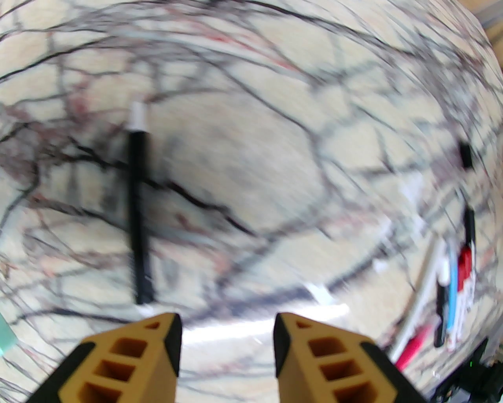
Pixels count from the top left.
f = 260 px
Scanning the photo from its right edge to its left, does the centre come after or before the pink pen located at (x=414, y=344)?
after
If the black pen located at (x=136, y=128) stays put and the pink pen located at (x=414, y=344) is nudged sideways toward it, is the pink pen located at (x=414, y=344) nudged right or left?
left
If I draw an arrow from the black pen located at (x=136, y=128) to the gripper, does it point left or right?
right
